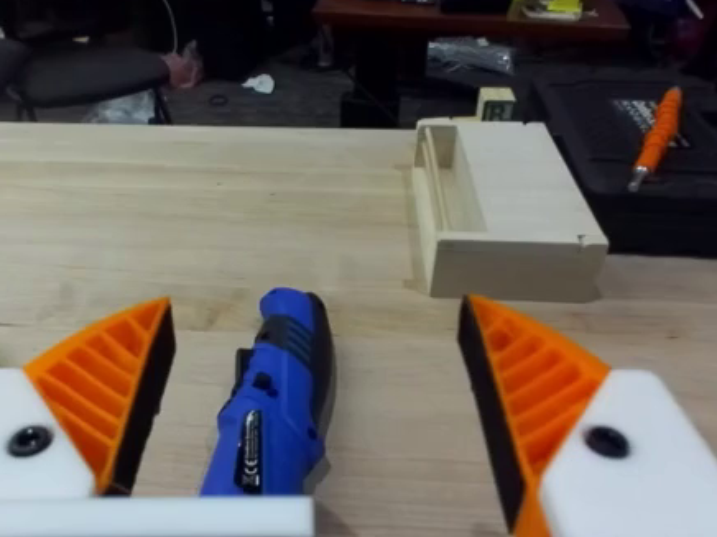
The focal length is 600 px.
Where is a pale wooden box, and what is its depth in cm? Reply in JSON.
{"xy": [510, 242], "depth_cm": 40.1}
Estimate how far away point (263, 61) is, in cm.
336.0
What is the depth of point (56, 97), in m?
1.900
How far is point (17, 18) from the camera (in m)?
2.065
